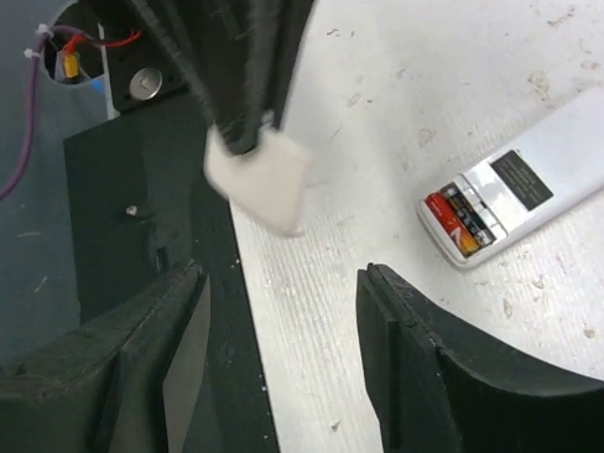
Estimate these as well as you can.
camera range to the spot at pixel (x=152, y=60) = 43.9cm
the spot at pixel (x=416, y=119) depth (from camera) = 36.8cm
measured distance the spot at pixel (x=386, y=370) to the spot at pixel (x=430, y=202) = 23.1cm
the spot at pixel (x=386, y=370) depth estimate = 11.9cm
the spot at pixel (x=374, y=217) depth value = 35.8cm
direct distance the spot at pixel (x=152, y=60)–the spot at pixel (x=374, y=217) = 23.1cm
